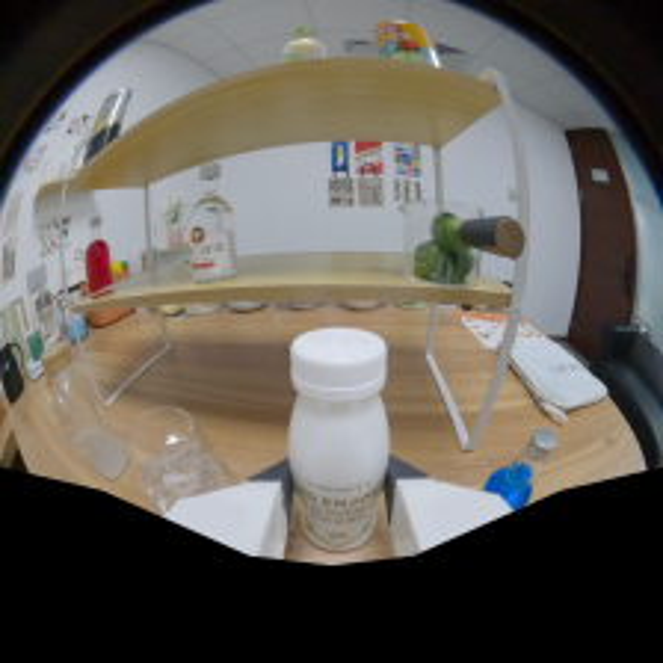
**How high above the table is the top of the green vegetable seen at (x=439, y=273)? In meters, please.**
Its top is 0.180 m up.

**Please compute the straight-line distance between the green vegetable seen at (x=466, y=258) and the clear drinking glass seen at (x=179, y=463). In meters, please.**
That's roughly 0.224 m.

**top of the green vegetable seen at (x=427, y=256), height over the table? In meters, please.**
It reaches 0.185 m.

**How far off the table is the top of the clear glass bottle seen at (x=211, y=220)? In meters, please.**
Its top is 0.226 m up.

